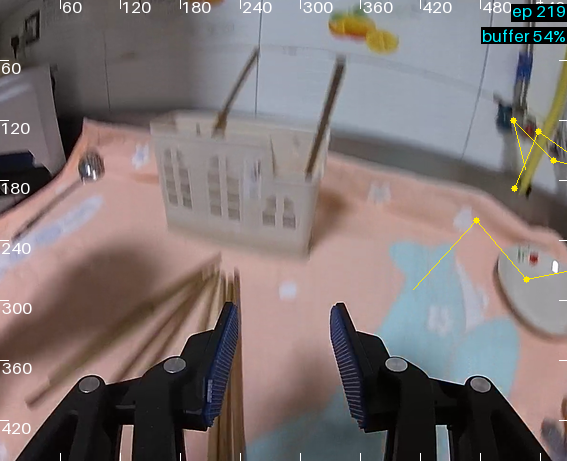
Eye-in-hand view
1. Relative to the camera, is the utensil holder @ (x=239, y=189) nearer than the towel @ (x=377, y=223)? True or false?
true
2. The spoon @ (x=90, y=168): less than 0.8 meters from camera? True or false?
true
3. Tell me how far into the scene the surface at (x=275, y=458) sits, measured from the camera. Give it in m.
0.167 meters
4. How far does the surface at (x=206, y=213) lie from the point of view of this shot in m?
0.330 meters
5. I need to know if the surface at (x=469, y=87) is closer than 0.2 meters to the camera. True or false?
false
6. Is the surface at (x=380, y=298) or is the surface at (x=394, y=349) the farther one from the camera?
the surface at (x=380, y=298)
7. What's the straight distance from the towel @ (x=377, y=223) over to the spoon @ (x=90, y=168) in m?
0.533 meters
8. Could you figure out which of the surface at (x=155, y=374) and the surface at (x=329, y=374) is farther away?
the surface at (x=329, y=374)
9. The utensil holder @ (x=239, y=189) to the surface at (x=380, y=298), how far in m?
0.192 meters
